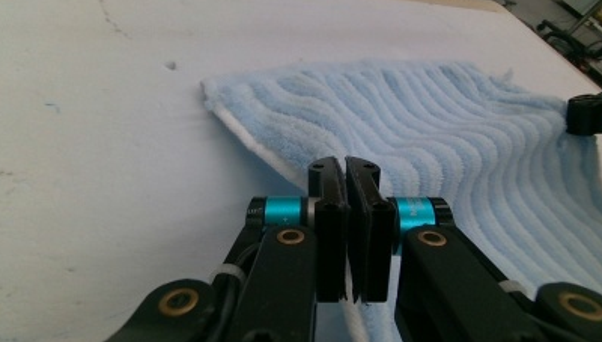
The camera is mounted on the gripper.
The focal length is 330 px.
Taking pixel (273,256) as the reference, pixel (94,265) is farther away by 4.5 centimetres.
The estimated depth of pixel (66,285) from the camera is 10.2 centimetres.
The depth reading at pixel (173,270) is 11.6 centimetres.
